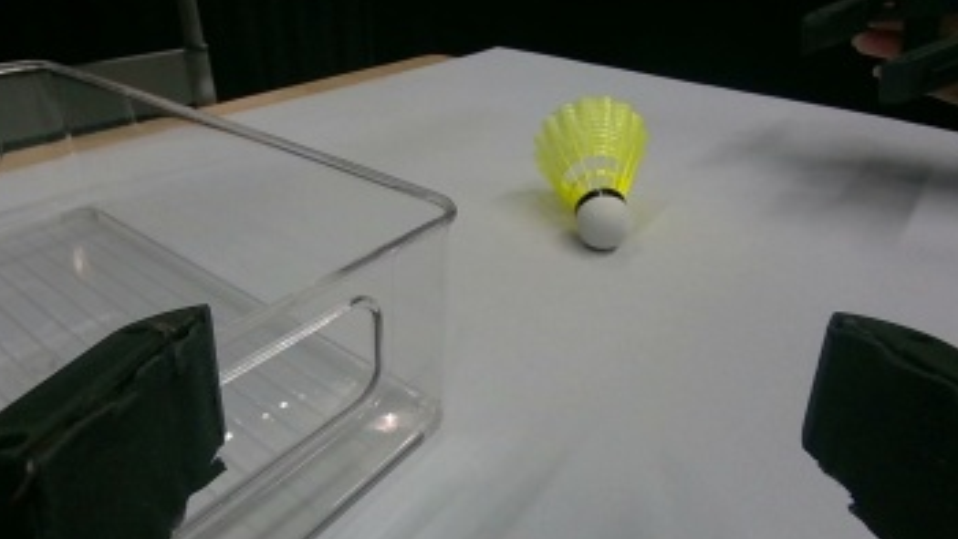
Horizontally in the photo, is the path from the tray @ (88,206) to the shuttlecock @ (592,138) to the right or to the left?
right
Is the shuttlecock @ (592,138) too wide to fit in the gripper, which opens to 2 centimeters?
yes
